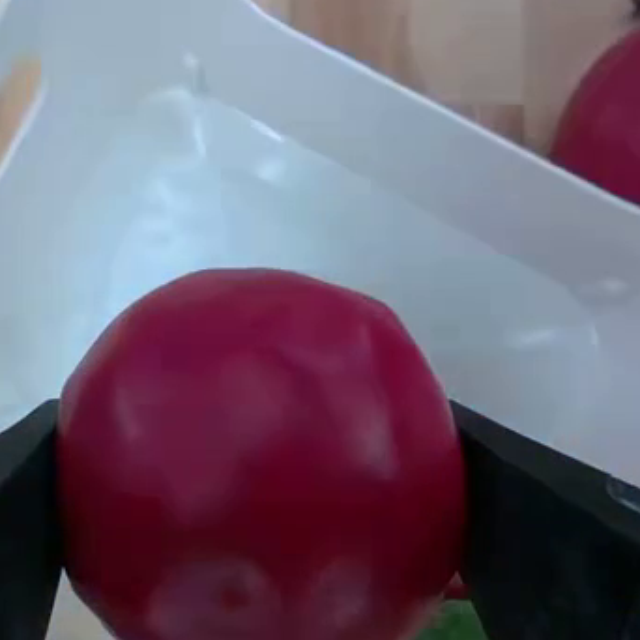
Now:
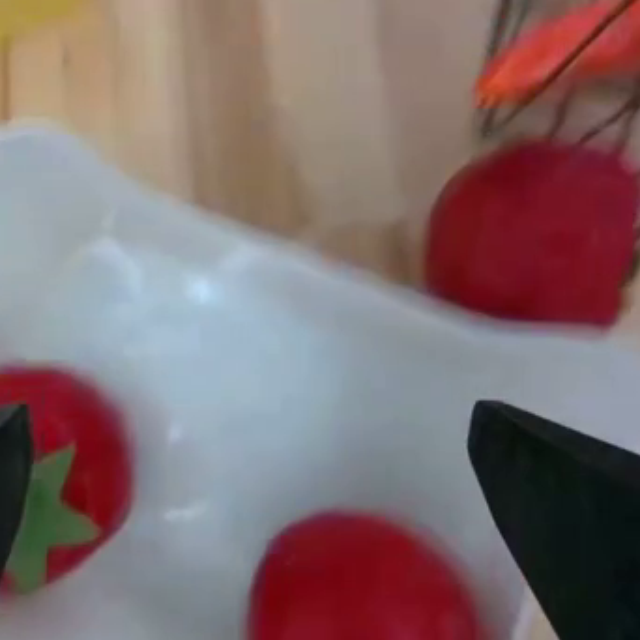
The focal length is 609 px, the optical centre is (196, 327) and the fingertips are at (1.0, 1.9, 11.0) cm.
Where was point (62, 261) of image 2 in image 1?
[132, 107]
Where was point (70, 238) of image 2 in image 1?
[147, 80]
